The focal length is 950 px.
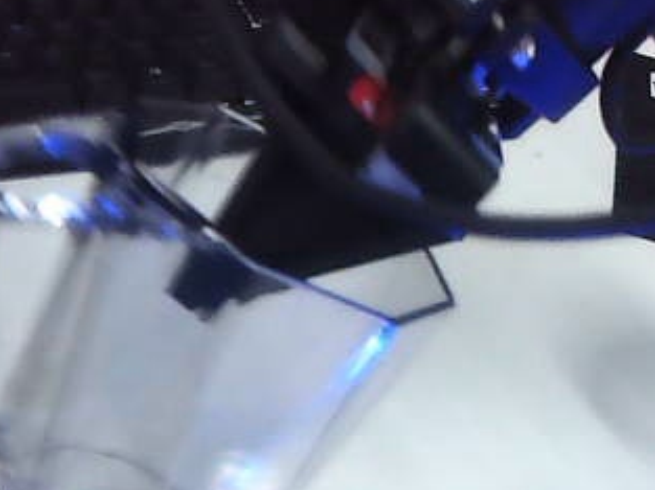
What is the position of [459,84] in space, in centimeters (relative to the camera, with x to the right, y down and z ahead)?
(2.6, -3.2, 19.4)

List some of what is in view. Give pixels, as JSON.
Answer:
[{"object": "transparent cup", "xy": [137, 398]}]

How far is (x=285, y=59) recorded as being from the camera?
193mm

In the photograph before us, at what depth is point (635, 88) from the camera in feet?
1.964

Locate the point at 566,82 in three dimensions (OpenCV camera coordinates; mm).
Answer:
(50, -34, 202)

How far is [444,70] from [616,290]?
0.911 ft

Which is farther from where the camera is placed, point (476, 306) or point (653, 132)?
point (653, 132)

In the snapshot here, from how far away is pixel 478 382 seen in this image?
379mm

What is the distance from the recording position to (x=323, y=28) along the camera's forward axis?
0.673ft

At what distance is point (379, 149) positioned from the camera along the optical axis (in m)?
0.188

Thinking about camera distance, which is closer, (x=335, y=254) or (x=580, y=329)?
(x=335, y=254)

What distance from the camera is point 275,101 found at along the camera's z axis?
192 millimetres

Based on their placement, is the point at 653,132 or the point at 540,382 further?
the point at 653,132

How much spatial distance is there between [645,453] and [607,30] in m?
0.219

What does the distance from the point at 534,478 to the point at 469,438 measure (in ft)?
0.093

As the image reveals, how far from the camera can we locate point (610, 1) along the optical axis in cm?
19.3

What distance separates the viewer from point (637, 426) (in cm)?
37.5

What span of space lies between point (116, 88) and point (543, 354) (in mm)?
219
